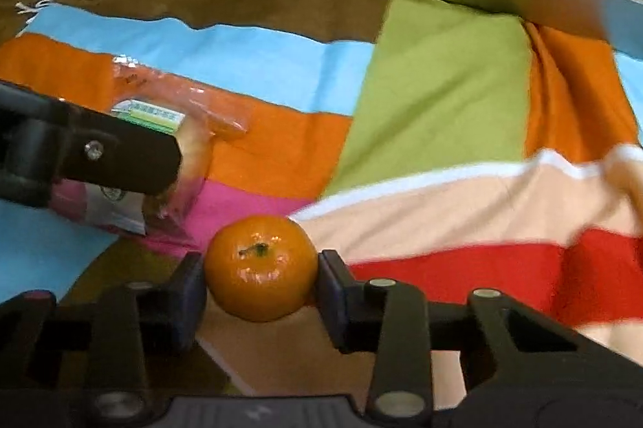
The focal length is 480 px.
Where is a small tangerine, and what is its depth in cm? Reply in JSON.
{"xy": [261, 267], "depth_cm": 12.2}
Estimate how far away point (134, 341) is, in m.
0.072
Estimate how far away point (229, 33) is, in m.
0.227
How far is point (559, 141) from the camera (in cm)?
17.9
